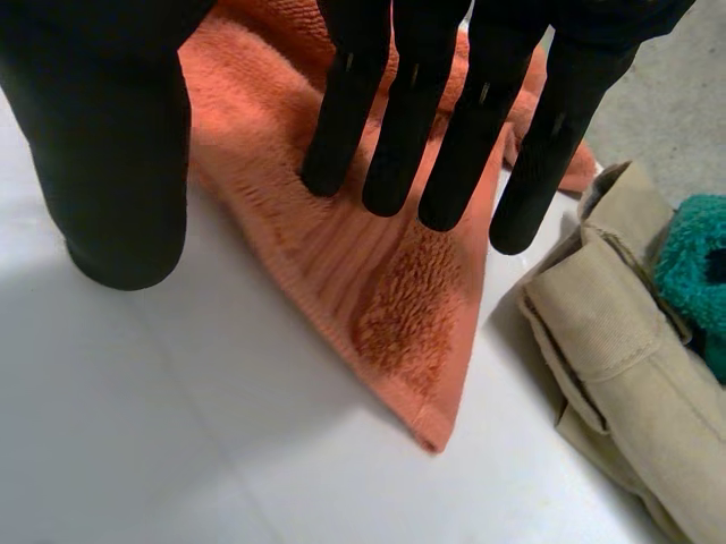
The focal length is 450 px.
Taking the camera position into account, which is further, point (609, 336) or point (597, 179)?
point (597, 179)

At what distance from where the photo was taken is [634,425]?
135 mm

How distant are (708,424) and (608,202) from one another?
0.346 feet

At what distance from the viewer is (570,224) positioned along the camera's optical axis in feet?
0.954

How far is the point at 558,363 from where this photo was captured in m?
0.150

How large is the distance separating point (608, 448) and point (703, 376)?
0.124 ft

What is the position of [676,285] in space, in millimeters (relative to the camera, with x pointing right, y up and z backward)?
(104, -5, -145)

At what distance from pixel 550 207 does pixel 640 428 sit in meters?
0.190

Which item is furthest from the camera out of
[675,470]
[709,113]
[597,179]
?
[709,113]

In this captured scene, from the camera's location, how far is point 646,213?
0.215 meters

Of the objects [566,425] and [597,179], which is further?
[597,179]

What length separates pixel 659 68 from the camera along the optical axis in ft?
1.498

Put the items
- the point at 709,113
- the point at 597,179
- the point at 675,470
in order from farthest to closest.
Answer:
1. the point at 709,113
2. the point at 597,179
3. the point at 675,470

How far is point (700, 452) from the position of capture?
0.129 m

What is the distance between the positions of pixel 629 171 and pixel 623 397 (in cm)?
14.2

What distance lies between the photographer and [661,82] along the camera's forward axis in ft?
1.504

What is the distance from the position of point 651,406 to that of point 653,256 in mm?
84

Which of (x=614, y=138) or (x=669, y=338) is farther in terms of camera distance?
(x=614, y=138)

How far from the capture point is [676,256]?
0.147m

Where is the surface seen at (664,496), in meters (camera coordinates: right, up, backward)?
(0.092, -0.069, -0.133)

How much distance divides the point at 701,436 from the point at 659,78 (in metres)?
0.462

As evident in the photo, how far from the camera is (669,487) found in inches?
5.17

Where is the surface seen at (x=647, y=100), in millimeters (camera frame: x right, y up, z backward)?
(306, 179, -470)
